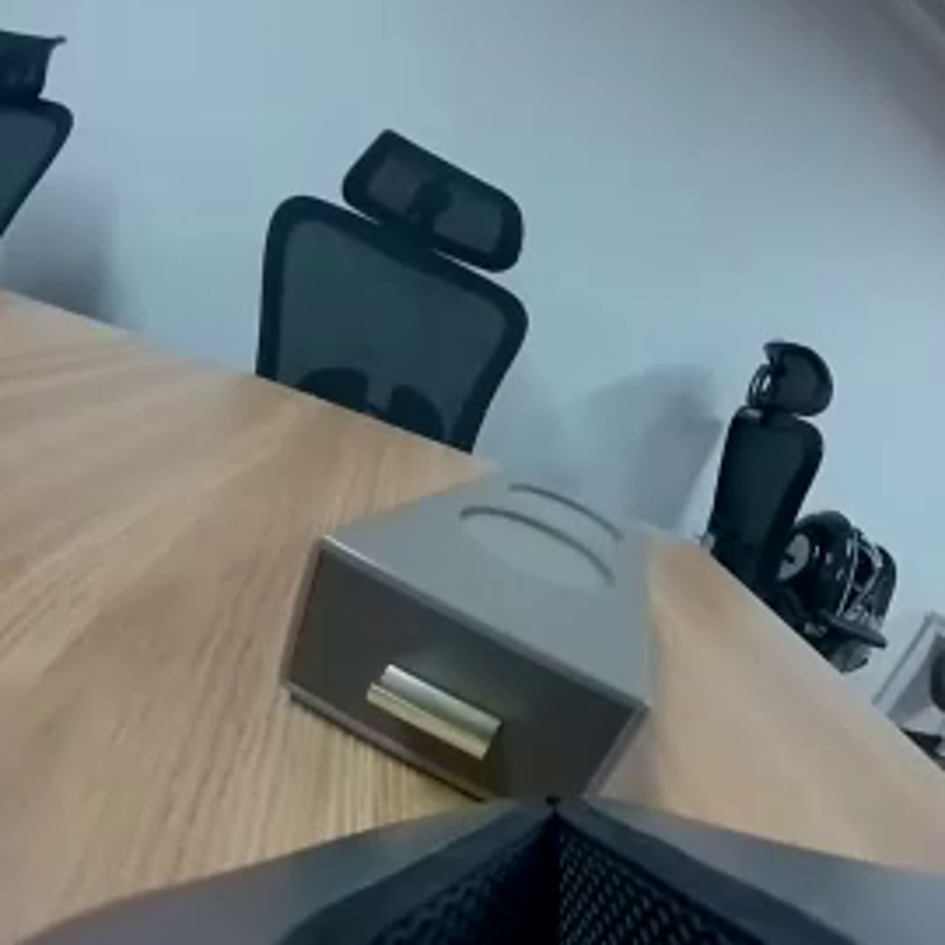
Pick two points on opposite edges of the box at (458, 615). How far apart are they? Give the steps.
Actual size ≈ 11.9 cm
Edges: (316, 544), (648, 710)
Apparent size = sqrt((648 - 316)^2 + (710 - 544)^2) = 371 px
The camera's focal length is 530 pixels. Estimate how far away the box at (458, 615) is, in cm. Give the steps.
Distance from the camera = focal length * actual size / apparent size = 530 * 11.9 / 371 = 17.0 cm
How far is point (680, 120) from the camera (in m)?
1.229
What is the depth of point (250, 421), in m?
0.454
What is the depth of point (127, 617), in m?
0.177
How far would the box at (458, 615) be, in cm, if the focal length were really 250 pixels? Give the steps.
Distance from the camera = focal length * actual size / apparent size = 250 * 11.9 / 371 = 8.0 cm
